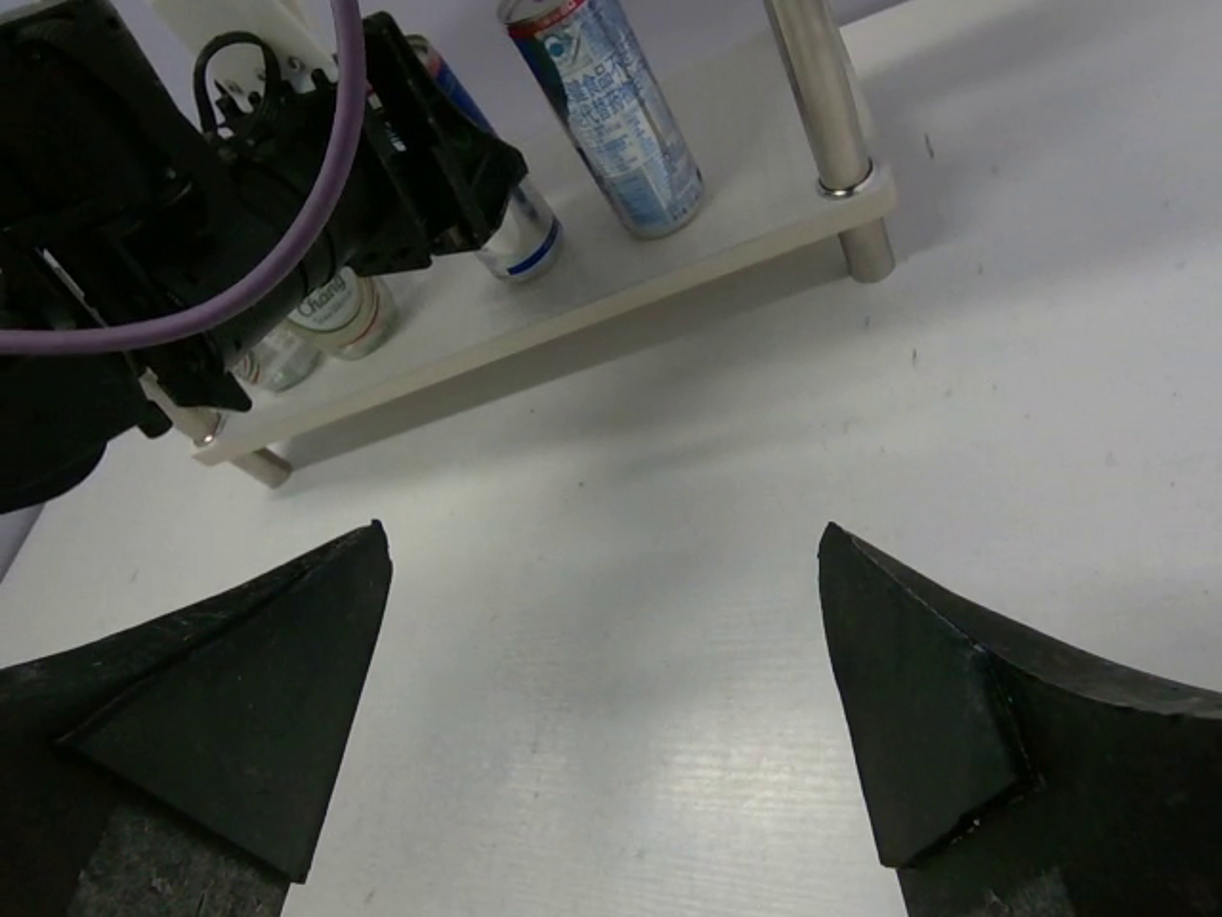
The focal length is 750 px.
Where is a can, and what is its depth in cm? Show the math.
Position in the image: (579, 46)
Opposite edges: (567, 129), (654, 77)
Span in the image = √((654 − 567)² + (129 − 77)²) = 101 px
Actual span ≈ 4.8 cm
Distance = focal length × actual span / span in the image = 750 × 4.8 / 101 = 35.6 cm
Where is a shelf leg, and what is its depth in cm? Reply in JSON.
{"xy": [804, 27], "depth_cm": 30.6}
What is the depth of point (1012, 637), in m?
0.090
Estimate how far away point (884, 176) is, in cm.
36.2
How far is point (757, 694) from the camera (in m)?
0.327
